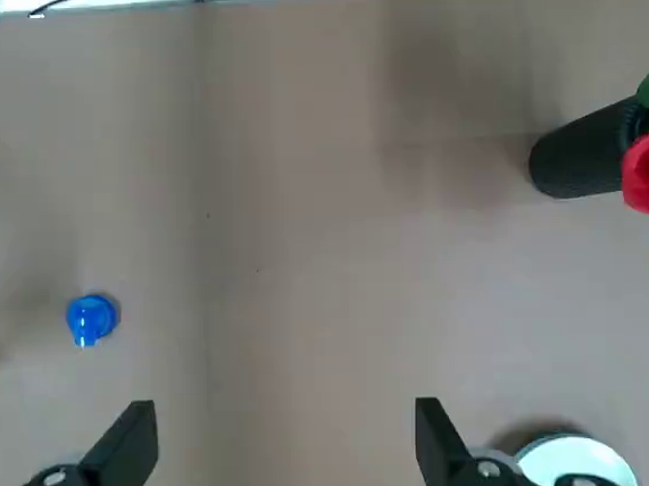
What is the distance between pixel 261,125 and pixel 379,362, measured point to point in cm? Tell me briefly.
About 37.5 centimetres, straight-line.
How far does pixel 33,328 sit from pixel 515,384 in cm? Tell me briefly.
Around 69.2 centimetres.
For the log: distance between pixel 393,56 and pixel 118,194 in cm? Tell me briefly.
roughly 43.6 centimetres
What depth would a depth sensor at the camera report for pixel 515,384 in cm? Tell me briefly.
Estimated at 63.1 centimetres.
What distance separates pixel 379,362 from the camera in cm? Tell me briefly.
I'd estimate 62.5 centimetres.
camera to pixel 393,56 distance pls
Use cm. Tell me briefly.
Looks like 62.5 centimetres.
What's the z-distance of pixel 118,194 from the camera in cm? Tell me briefly.
Close to 61.4 centimetres.
camera to pixel 80,227 distance pls
Use cm. Tell me briefly.
The depth is 61.2 centimetres.
